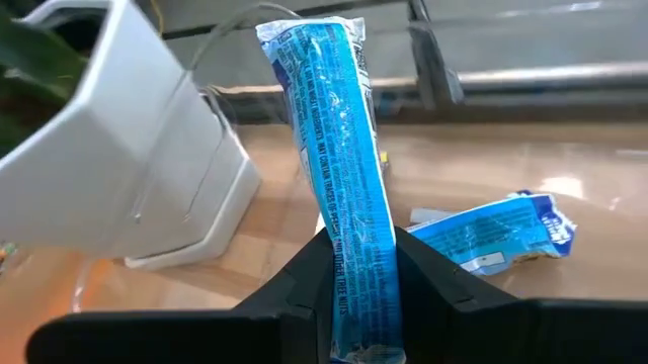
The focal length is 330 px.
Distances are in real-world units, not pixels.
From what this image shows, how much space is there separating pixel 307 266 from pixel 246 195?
173mm

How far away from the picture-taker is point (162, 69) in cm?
16.6

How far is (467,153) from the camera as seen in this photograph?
0.201 meters

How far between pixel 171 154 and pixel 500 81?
0.625ft

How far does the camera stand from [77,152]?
13.5 cm

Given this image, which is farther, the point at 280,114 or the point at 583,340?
the point at 280,114

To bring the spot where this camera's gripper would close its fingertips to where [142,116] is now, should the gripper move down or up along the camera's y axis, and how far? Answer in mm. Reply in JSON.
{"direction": "up", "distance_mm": 49}

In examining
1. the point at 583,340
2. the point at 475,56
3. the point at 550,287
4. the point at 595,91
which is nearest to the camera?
the point at 583,340

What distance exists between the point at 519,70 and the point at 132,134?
0.217m

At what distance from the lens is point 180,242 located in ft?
0.701

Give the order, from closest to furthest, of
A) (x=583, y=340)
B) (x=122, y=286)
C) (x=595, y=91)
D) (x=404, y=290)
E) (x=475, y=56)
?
(x=583, y=340), (x=404, y=290), (x=595, y=91), (x=475, y=56), (x=122, y=286)

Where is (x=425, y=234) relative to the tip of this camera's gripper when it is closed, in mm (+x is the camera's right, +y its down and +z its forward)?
(39, 7, 53)

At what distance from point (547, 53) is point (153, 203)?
0.817 feet

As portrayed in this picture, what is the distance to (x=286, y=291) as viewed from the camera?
6.3 cm

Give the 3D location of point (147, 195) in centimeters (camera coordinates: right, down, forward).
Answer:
(-9.5, 0.7, 17.1)

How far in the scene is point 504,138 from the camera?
0.196 metres

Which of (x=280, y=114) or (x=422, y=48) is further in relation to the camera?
(x=280, y=114)

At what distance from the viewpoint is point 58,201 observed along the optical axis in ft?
0.475

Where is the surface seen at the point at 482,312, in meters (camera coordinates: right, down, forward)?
(0.024, 0.020, 0.050)

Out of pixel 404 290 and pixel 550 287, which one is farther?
pixel 550 287

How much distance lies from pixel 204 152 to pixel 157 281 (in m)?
0.125

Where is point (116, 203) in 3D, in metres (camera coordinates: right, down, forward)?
(-0.106, 0.010, 0.164)

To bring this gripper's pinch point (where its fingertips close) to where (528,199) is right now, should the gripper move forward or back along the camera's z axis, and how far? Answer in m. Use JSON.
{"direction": "forward", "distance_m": 0.044}

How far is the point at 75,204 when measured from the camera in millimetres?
151

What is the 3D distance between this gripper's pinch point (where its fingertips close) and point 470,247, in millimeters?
77

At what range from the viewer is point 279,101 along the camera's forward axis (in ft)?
0.876

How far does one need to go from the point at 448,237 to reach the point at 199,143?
145 millimetres
